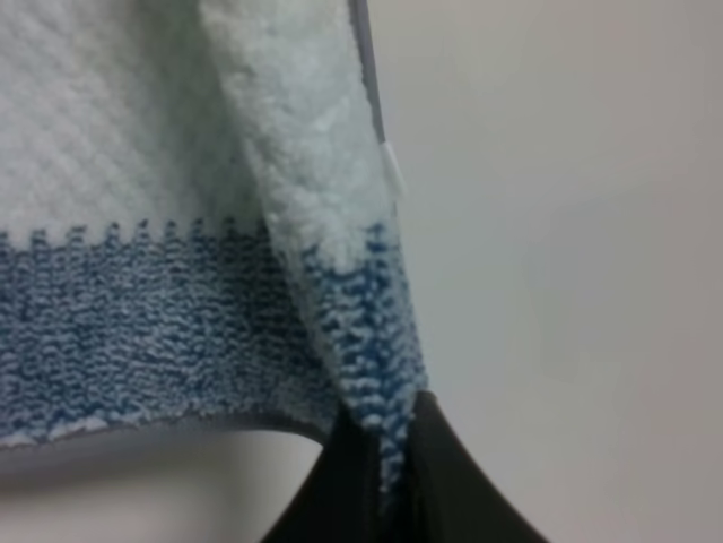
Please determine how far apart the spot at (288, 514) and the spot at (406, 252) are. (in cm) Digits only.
18.2
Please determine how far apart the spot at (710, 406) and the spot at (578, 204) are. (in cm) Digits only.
13.7
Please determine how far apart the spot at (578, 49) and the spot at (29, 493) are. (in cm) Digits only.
25.7
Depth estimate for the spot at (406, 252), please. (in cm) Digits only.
25.9
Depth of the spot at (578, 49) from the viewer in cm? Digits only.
27.8
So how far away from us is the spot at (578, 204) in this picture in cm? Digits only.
29.0
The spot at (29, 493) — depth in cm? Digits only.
21.3
